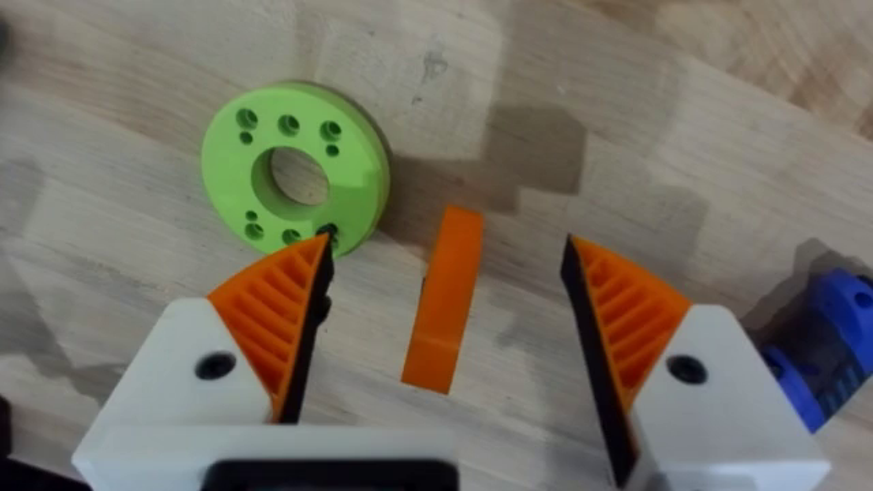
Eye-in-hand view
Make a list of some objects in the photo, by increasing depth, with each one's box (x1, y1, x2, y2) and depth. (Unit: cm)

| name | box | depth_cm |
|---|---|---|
| orange rectangular block | [401, 206, 484, 394] | 19.9 |
| green plastic ring | [202, 83, 390, 256] | 22.7 |
| blue plastic device | [763, 269, 873, 432] | 23.8 |

